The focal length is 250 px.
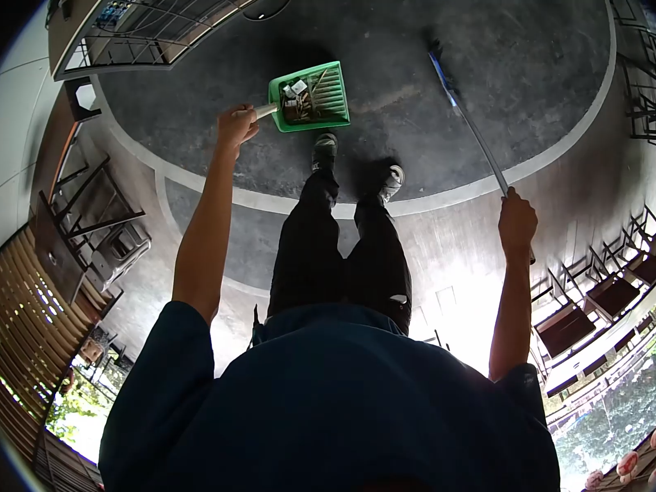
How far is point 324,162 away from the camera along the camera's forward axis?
111.1 cm

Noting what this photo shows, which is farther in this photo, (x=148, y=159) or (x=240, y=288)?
(x=240, y=288)

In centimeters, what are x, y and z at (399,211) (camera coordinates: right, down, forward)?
(37.1, -18.1, 128.5)

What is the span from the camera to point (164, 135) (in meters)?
1.109

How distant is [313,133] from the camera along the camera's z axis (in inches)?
43.59

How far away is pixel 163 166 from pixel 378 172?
1.265 metres

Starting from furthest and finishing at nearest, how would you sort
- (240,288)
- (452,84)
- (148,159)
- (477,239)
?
(240,288), (477,239), (148,159), (452,84)

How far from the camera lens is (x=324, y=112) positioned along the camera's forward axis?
1010 mm

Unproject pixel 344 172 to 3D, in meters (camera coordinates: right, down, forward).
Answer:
(0.074, -0.339, 1.130)

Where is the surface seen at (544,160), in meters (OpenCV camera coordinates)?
(1.216, -0.497, 0.980)

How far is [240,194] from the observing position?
50.99 inches

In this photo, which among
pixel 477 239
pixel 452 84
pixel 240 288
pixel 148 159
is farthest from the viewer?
pixel 240 288

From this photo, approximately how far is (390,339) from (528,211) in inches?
12.40

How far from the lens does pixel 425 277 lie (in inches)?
73.75

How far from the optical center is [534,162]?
0.999m

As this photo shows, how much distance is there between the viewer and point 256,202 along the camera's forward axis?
4.274 ft

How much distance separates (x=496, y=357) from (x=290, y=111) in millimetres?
1131

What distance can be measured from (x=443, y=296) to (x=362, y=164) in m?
1.444

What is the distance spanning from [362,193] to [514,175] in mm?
853

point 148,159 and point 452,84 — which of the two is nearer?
point 452,84

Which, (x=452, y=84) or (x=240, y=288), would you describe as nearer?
(x=452, y=84)

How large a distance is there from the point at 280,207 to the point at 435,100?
93.6 centimetres

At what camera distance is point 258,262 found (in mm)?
1764
